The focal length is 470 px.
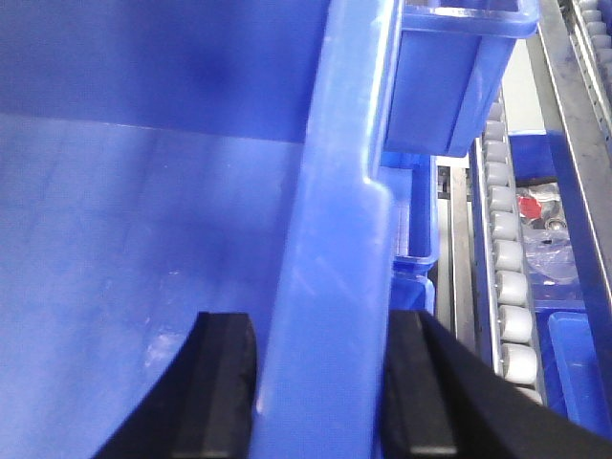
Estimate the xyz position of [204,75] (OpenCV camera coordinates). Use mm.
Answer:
(-55, -75, 256)

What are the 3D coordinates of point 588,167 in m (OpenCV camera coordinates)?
(0.280, -0.046, 0.474)

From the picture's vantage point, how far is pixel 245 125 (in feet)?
0.961

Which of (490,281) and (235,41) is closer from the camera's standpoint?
(235,41)

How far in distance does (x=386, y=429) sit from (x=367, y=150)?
0.057 metres

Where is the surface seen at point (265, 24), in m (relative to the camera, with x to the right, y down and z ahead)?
(-0.020, -0.092, 0.231)

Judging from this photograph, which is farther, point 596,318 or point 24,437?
point 596,318

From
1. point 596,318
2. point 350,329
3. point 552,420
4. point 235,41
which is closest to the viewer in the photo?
point 552,420

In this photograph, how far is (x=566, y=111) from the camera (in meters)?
0.528

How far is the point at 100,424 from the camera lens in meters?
0.242

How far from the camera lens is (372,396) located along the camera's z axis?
86 millimetres

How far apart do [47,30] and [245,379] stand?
24.6 cm

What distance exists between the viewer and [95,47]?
26.0 cm

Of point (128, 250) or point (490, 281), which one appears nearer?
point (128, 250)

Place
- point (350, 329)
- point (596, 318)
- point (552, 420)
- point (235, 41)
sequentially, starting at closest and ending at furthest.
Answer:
point (552, 420) < point (350, 329) < point (235, 41) < point (596, 318)

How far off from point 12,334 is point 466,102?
1.343 feet

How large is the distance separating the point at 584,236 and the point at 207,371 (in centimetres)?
44.3

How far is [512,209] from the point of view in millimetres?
503

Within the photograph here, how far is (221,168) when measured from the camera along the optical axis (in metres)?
0.298

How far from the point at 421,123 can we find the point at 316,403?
436 mm

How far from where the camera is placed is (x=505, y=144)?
2.013ft

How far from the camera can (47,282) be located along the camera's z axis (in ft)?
0.903

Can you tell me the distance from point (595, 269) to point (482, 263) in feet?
0.332
